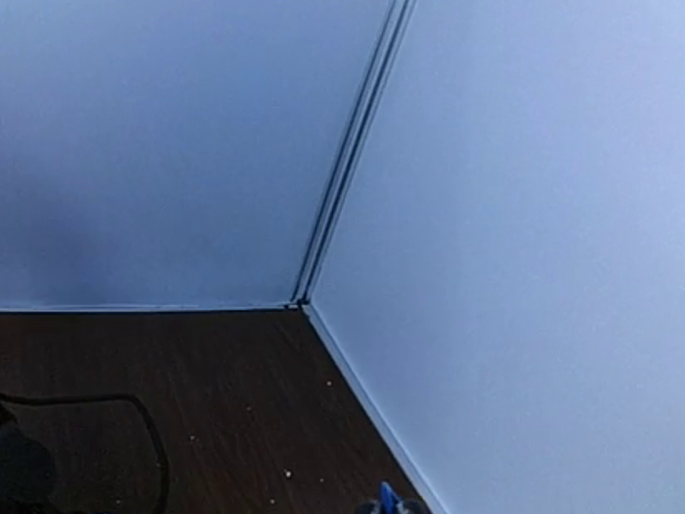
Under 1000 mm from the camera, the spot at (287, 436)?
Yes
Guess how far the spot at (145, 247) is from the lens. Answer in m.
0.923 m
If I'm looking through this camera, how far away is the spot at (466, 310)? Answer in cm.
75.0 cm
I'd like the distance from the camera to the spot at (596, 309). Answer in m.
0.573 m
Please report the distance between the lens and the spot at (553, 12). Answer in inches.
24.1 in
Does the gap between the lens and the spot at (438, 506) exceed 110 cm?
No
